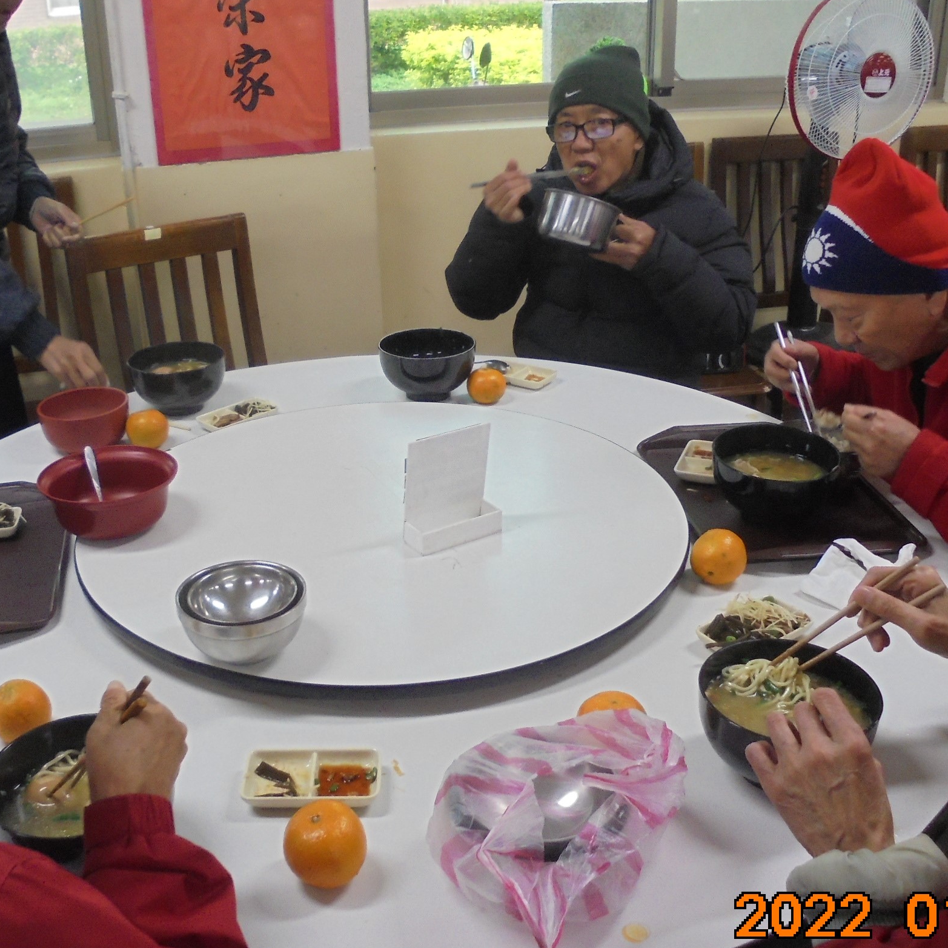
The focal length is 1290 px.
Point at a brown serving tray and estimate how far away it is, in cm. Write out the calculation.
Pixel: (791, 535)
Opposite edges: (637, 450), (929, 551)
Size in the image = √((929 − 637)² + (551 − 450)²) = 309 px
True size ≈ 36.8 cm
Distance = focal length × true size ÷ size in the image = 1290 × 36.8 ÷ 309 = 153.6 cm
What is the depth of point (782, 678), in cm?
119.2
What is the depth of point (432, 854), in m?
1.052
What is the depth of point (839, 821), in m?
1.027
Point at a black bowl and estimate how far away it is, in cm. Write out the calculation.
Pixel: (770, 650)
Opposite edges: (701, 711), (869, 675)
Size in the image = √((869 − 701)² + (711 − 675)²) = 172 px
True size ≈ 15.7 cm
Distance = focal length × true size ÷ size in the image = 1290 × 15.7 ÷ 172 = 117.8 cm
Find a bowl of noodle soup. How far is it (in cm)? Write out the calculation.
Pixel: (773, 692)
Opposite edges: (701, 703), (874, 679)
Size in the image = √((874 − 701)² + (703 − 679)²) = 175 px
True size ≈ 16.1 cm
Distance = focal length × true size ÷ size in the image = 1290 × 16.1 ÷ 175 = 118.7 cm
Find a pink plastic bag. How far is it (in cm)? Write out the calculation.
Pixel: (533, 780)
Opposite edges: (448, 875), (681, 749)
Size in the image = √((681 − 448)² + (875 − 749)²) = 265 px
True size ≈ 21.3 cm
Distance = focal length × true size ÷ size in the image = 1290 × 21.3 ÷ 265 = 103.7 cm
